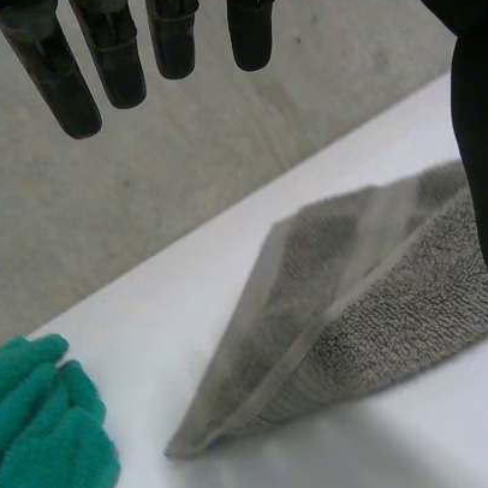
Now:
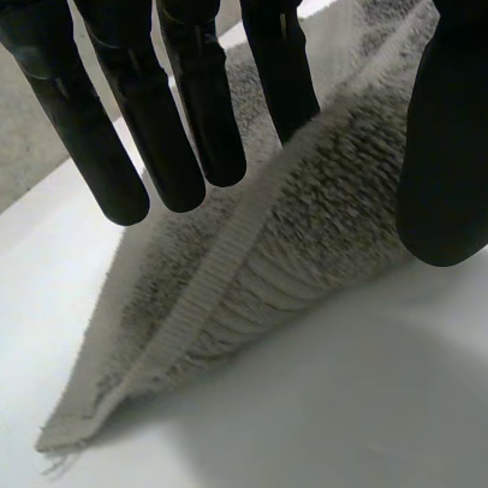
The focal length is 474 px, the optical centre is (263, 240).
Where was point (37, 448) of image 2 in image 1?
[164, 453]
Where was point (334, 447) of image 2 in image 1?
[329, 481]
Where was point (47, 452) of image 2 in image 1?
[169, 456]
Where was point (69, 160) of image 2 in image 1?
[190, 234]
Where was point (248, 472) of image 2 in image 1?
[283, 486]
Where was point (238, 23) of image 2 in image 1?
[339, 140]
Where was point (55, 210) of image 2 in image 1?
[176, 283]
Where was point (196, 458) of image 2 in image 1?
[257, 474]
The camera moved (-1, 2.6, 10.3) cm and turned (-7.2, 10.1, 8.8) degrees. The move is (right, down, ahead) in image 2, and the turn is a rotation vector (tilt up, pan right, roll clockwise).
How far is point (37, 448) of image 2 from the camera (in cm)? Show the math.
Same point in image 1: (164, 453)
Lens distortion: small
Without the rotation = (164, 453) rotated by (7.2, -10.1, -8.8) degrees = (110, 412)
Shift in x = 110 - 37 = 73 px
Pixels from centre = 110 - 263 = -153 px
Depth = (focal length × move right - pixels from centre × move ahead) / shift = (474 × (-1) - (-153) × 10.3) / 73 = (-474 - (-1575.9)) / 73 = 1101.9 / 73 = 15.1 cm
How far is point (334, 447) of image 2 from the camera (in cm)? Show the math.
Same point in image 1: (329, 481)
Lens distortion: small
Without the rotation = (329, 481) rotated by (7.2, -10.1, -8.8) degrees = (273, 402)
Shift in x = 273 - 334 = -61 px
Pixels from centre = 273 - 263 = 10 px
Depth = (focal length × move right - pixels from centre × move ahead) / shift = (474 × (-1) - 10 × 10.3) / (-61) = (-474 - 103) / (-61) = -577 / (-61) = 9.5 cm
